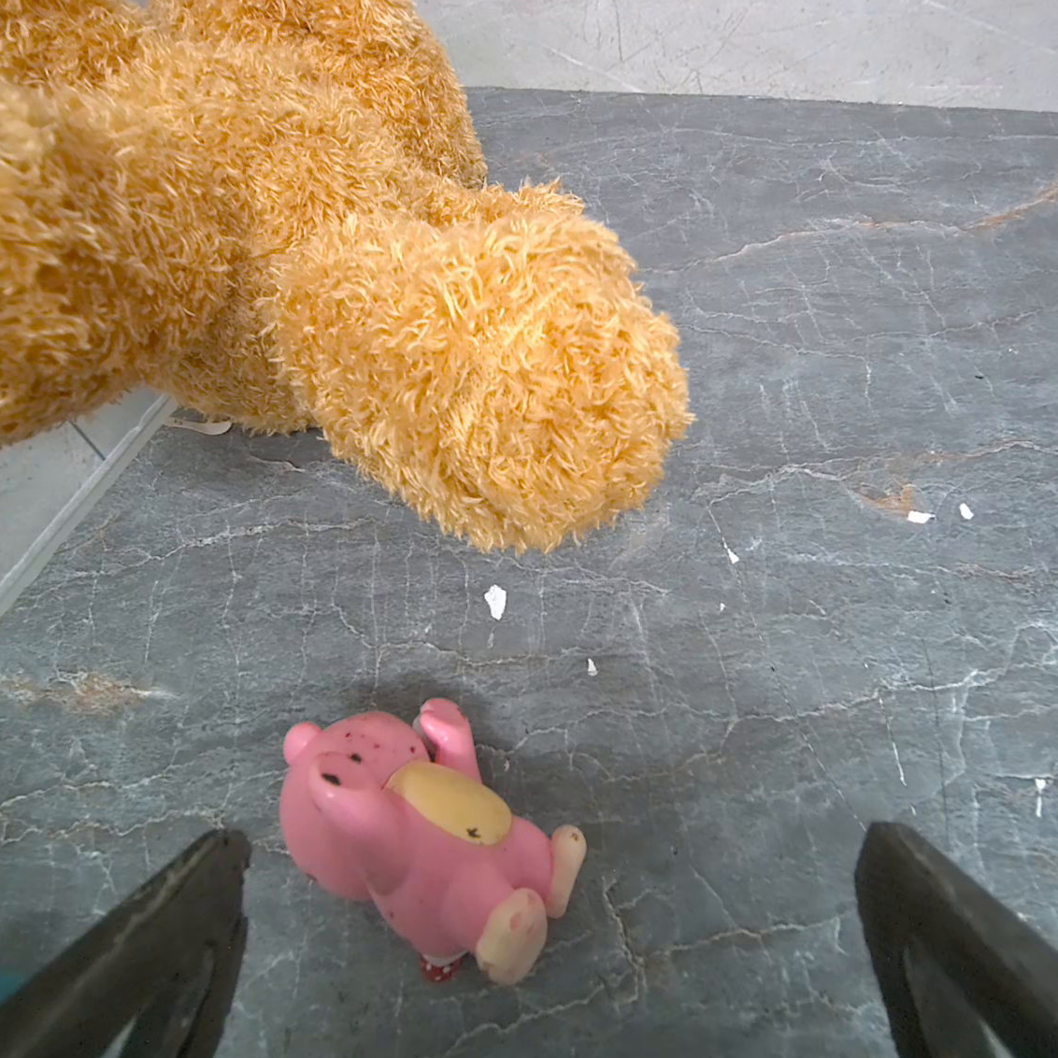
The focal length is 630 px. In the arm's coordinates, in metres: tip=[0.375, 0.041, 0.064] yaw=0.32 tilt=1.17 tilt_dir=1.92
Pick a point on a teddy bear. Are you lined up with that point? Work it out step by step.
Teddy bear: at (143, 232)
Going straight down, the gripper lands at: (572, 939)
Gap right in the image ≈ -0.081 m
Gap up in the image ≈ 0.103 m
Image right, in the arm's axes = (cos(yaw), sin(yaw)) = (cos(0.32), sin(0.32)) = (0.949, 0.315)
Image up, in the arm's axes = (-sin(yaw), cos(yaw)) = (-0.315, 0.949)
Move = gap right × image right + gap up × image up = -0.081 × (0.949, 0.315) + 0.103 × (-0.315, 0.949) = (-0.109, 0.072) m
Goal = tip + move = (0.375, 0.041) + (-0.109, 0.072) = (0.266, 0.113) m
Length of the move = √((-0.109)² + 0.072²) = 0.131 m
Lined up (within 0.02 m)? 0.131 ≥ 0.02, so no
